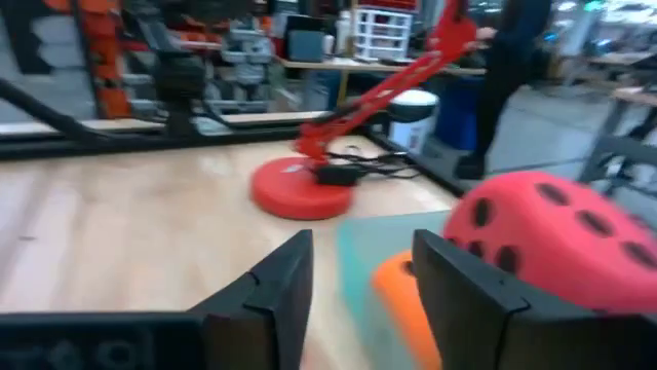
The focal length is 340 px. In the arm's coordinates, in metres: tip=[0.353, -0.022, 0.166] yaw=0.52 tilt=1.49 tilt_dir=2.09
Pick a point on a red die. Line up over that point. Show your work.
Red die: at (555, 242)
Where the gripper would land: below the image
Offset right in the image ≈ 0.086 m
Offset up in the image ≈ 0.029 m
Image right, in the arm's axes = (cos(yaw), sin(yaw)) = (cos(0.52), sin(0.52)) = (0.868, 0.497)
Image up, in the arm's axes = (-sin(yaw), cos(yaw)) = (-0.497, 0.868)
Move = offset right × image right + offset up × image up = 0.086 × (0.868, 0.497) + 0.029 × (-0.497, 0.868) = (0.060, 0.068) m
Target = tip + move = (0.353, -0.022) + (0.060, 0.068) = (0.413, 0.046) m
Length of the move = √(0.060² + 0.068²) = 0.091 m
Lined up already (within 0.02 m)? 0.091 ≥ 0.02, so no
